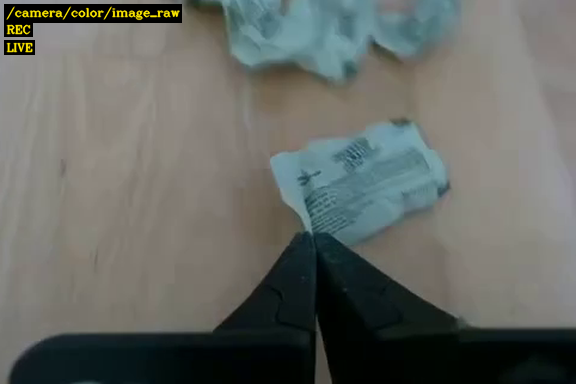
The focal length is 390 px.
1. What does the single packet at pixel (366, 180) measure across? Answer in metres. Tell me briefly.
Maybe 0.030 m.
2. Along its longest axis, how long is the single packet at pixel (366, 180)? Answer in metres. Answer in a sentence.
It's 0.048 m long.
